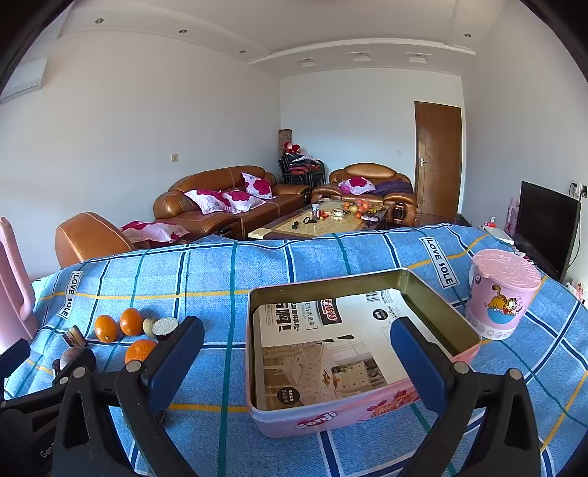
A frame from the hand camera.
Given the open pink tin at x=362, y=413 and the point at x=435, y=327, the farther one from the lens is the point at x=435, y=327.
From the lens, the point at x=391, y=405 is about 0.13 meters away.
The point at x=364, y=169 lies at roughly 3.45 meters from the camera.
